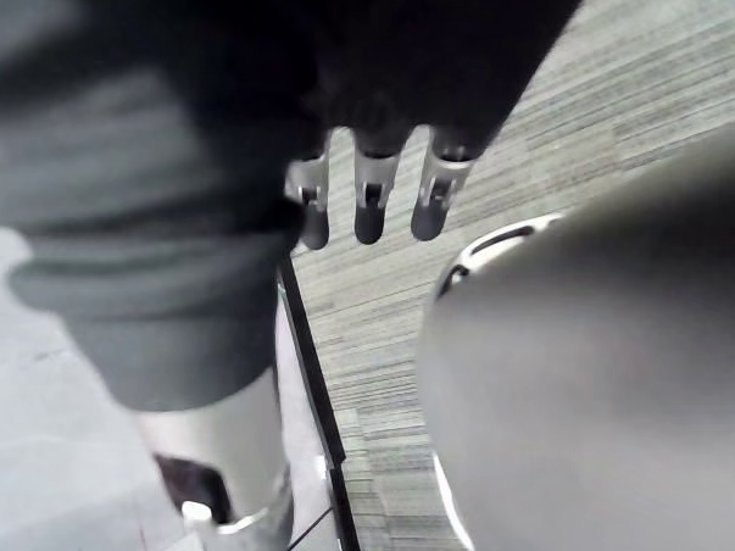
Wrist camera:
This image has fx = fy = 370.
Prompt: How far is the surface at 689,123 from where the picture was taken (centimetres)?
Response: 50.1

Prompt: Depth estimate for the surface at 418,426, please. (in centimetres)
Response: 64.2

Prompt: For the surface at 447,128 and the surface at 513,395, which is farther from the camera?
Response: surface at 513,395

